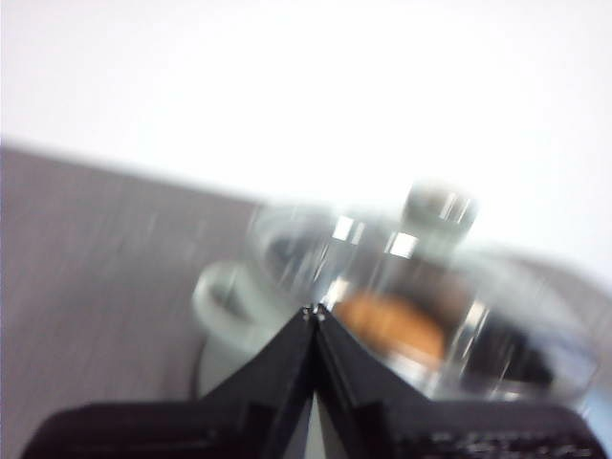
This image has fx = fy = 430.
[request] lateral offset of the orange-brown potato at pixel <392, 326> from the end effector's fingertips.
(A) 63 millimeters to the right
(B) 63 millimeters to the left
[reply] A
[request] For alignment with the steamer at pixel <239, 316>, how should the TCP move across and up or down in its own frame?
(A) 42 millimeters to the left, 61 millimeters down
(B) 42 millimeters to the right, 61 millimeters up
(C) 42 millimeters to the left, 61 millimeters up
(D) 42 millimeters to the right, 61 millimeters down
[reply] A
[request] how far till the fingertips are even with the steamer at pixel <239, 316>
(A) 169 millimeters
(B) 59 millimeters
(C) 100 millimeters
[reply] C
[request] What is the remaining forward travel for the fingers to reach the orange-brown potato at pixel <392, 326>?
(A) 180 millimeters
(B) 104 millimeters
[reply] A
